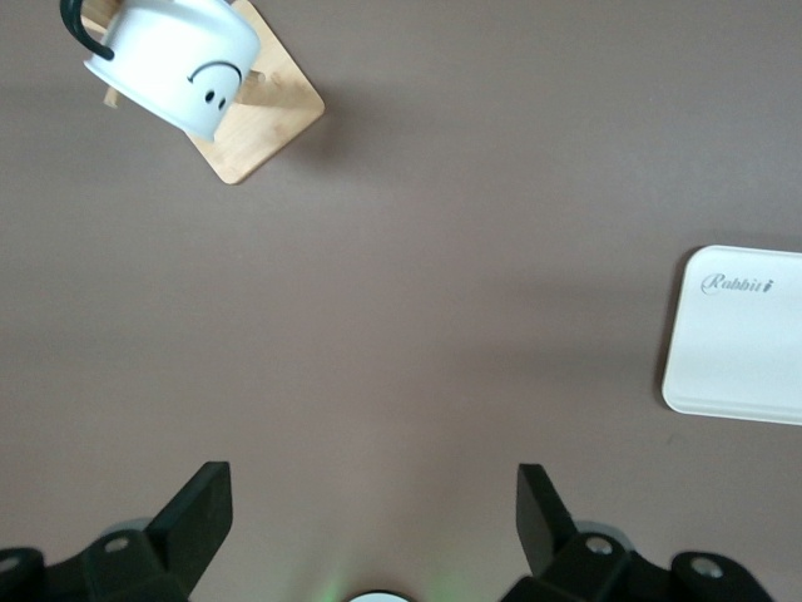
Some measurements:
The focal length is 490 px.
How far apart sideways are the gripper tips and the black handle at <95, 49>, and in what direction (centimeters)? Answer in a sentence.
The arm's lateral step to align the jaws with the black handle at <95, 49> is 18.7 cm left.

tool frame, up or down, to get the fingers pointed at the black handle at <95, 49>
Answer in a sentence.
In the gripper's frame, pointing straight at the black handle at <95, 49> requires the gripper to move up.

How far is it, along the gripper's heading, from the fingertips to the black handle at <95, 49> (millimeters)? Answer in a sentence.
Only counting the approach direction, the black handle at <95, 49> is forward of the fingertip plane by 161 mm.

